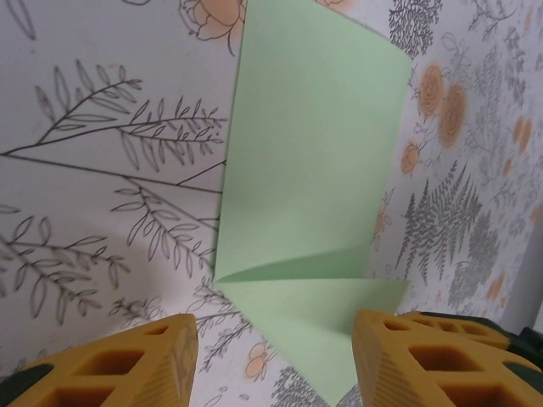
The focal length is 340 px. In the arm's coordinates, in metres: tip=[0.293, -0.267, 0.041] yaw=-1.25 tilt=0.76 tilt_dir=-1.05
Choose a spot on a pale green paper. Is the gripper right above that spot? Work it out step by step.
Pale green paper: pixel (323, 82)
Spot straight below the gripper: (212, 285)
Offset right in the picture: about 0.054 m
Offset up in the picture: about 0.066 m
Picture right, in the arm's axes = (cos(yaw), sin(yaw)) = (cos(-1.25), sin(-1.25)) = (0.315, -0.949)
Picture up, in the arm's axes = (-sin(yaw), cos(yaw)) = (0.949, 0.315)
Move = offset right * picture right + offset up * picture up = 0.054 * (0.315, -0.949) + 0.066 * (0.949, 0.315) = (0.080, -0.030) m
New position = tip + move = (0.293, -0.267) + (0.080, -0.030) = (0.373, -0.297) m
Length of the move = sqrt(0.080^2 + (-0.030)^2) = 0.085 m
Lined up (within 0.02 m)? 0.085 >= 0.02, so no
